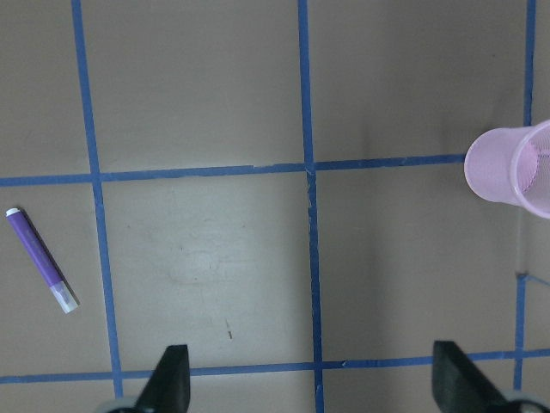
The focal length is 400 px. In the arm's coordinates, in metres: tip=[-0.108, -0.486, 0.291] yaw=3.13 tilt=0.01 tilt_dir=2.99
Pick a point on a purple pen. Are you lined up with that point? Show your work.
Purple pen: at (31, 243)
Where the gripper would land: (288, 228)
Offset right in the image ≈ -0.289 m
Offset up in the image ≈ -0.007 m
Image right, in the arm's axes = (cos(yaw), sin(yaw)) = (cos(3.13), sin(3.13)) = (-1.000, 0.012)
Image up, in the arm's axes = (-sin(yaw), cos(yaw)) = (-0.012, -1.000)
Move = offset right × image right + offset up × image up = -0.289 × (-1.000, 0.012) + (-0.007) × (-0.012, -1.000) = (0.289, 0.004) m
New position = tip + move = (-0.108, -0.486) + (0.289, 0.004) = (0.181, -0.482) m
Length of the move = √(0.289² + 0.004²) = 0.289 m
Lined up (within 0.02 m)? 0.289 ≥ 0.02, so no
